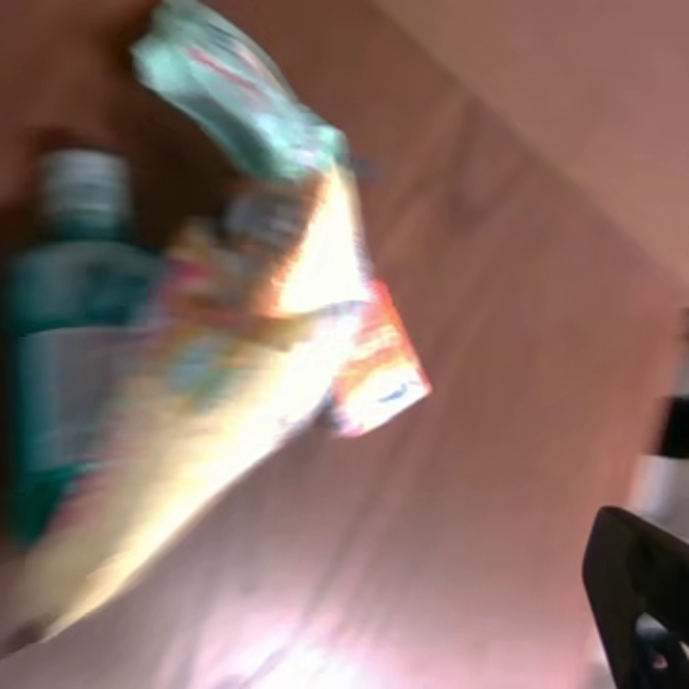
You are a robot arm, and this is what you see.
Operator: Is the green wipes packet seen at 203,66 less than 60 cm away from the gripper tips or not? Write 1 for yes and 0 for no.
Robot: 1
